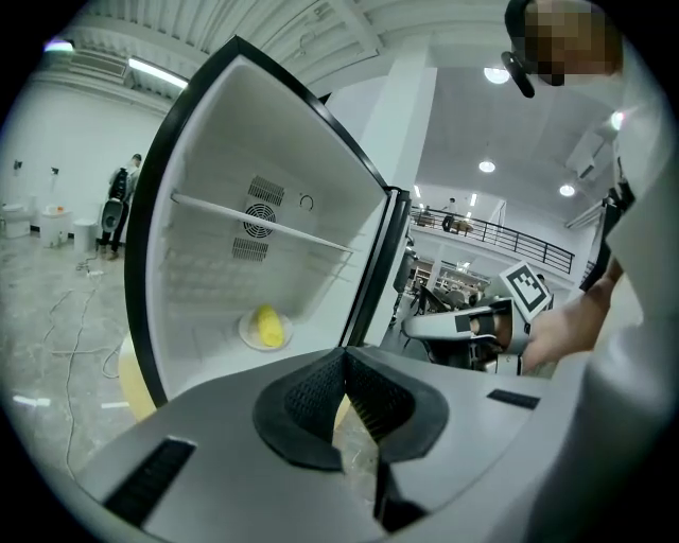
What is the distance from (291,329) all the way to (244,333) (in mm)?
126

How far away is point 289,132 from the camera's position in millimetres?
195

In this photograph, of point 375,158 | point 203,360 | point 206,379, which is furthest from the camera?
point 375,158

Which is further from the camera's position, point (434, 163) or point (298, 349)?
point (434, 163)

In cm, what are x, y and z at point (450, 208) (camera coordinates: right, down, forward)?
(412.6, -235.9, 512.5)

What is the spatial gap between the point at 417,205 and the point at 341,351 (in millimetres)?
7209

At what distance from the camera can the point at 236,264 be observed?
1.124 feet

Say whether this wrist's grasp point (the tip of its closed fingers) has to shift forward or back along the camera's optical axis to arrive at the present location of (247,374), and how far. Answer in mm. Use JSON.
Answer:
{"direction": "back", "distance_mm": 46}

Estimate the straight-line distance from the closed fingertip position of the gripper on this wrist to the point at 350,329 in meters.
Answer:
0.315

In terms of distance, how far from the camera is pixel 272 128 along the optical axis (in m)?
0.192

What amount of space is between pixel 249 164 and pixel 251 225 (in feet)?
0.446

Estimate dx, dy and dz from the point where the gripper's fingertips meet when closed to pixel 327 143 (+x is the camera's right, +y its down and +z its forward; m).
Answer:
(-0.029, -0.250, 0.099)

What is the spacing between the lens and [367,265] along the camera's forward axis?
38.7cm

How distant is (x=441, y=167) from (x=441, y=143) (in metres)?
0.811

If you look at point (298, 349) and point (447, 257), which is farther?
point (447, 257)

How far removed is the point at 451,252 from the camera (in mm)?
5229

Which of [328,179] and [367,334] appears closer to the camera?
[328,179]

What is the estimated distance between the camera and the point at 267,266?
412 millimetres

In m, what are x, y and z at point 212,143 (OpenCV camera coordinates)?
(-0.240, -0.240, 0.204)

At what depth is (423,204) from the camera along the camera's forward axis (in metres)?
5.775

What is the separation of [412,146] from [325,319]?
77.2cm

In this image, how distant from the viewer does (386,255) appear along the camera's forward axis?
0.373m

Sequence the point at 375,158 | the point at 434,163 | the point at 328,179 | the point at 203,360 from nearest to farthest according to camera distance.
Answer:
the point at 203,360 → the point at 328,179 → the point at 375,158 → the point at 434,163

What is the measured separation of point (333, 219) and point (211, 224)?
0.997 ft

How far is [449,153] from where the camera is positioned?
3691mm

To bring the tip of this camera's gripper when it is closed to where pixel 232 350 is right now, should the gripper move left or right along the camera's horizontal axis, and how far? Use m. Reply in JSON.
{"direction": "left", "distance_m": 0.216}

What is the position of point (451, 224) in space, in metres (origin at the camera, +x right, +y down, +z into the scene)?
(4.191, -1.769, 5.245)
